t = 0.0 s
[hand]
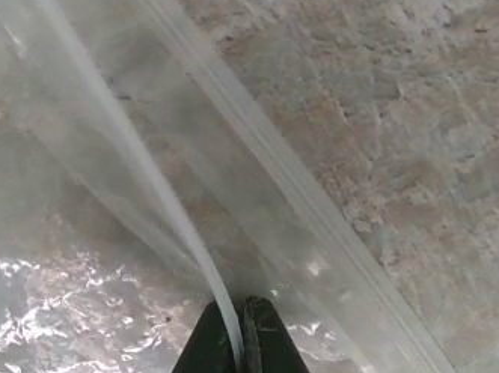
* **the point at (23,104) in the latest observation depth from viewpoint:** 82 mm
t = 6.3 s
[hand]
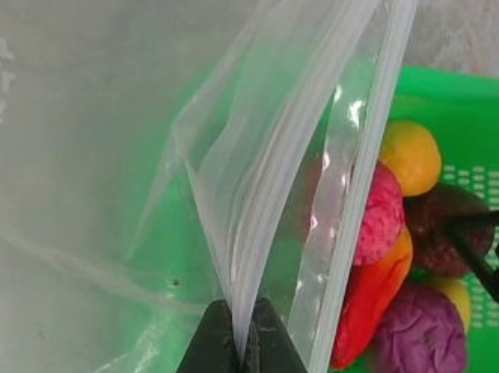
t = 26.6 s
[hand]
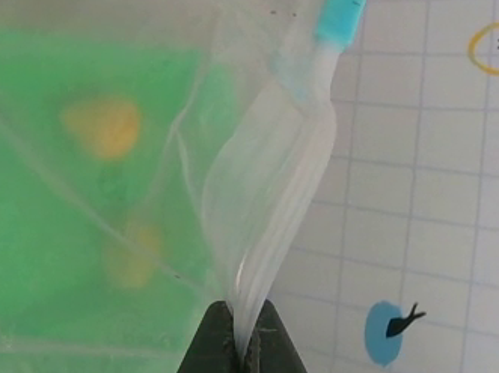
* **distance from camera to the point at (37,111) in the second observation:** 288 mm
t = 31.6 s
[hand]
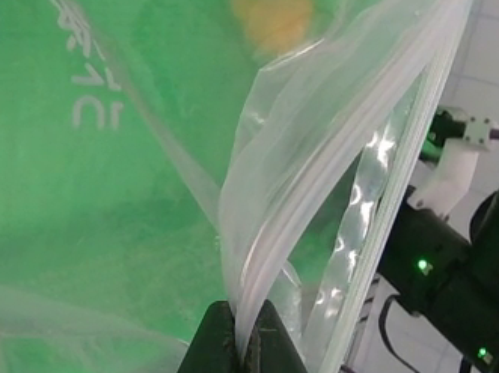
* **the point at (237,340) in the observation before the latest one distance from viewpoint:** 81 mm
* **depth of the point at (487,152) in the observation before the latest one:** 735 mm
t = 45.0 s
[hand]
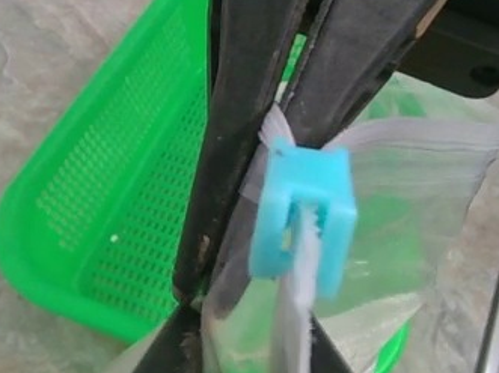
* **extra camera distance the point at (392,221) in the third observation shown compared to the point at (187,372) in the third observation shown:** 716 mm
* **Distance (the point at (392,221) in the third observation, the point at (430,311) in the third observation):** 121 mm
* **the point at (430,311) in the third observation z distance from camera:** 772 mm
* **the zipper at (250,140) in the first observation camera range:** 85 mm
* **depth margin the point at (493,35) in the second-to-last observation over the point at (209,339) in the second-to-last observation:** 642 mm
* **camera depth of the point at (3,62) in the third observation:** 361 mm
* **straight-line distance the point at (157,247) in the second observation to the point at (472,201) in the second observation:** 239 mm
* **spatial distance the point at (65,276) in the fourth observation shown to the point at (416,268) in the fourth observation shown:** 234 mm
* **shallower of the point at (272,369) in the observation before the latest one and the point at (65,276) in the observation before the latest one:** the point at (272,369) in the observation before the latest one
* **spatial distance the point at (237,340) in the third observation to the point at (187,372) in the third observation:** 10 mm
